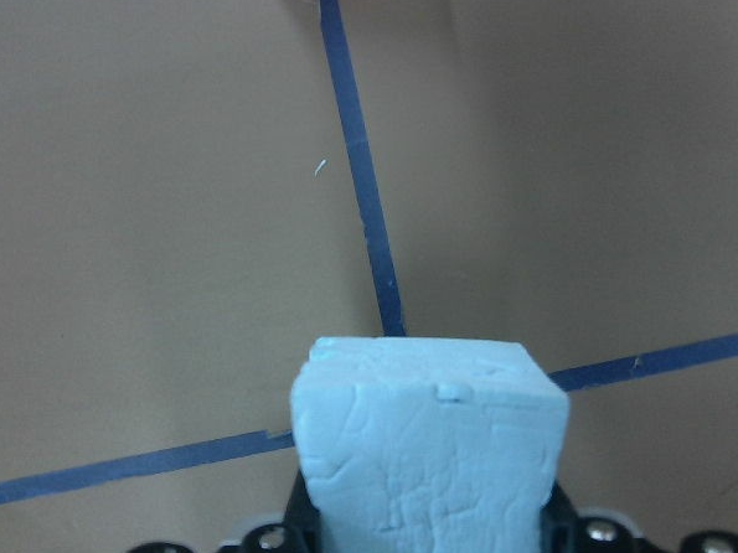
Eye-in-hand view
Input: What's the length of the vector from the point at [145, 335] to the point at [29, 71] in cm?
Output: roughly 12.8 centimetres
Input: What is the distance between the camera and the point at [11, 329] in cm?
Output: The depth is 25.8 centimetres.
Input: The point at [145, 335] is how far from the camera in cm?
Output: Around 25.6 centimetres.
Input: How far does the camera sit from the point at [378, 378] in cm?
Output: Somewhere near 13.1 centimetres.
Input: What's the spatial distance between the point at [361, 184] and the point at [505, 172] in cm?
Output: Just about 6.3 centimetres.
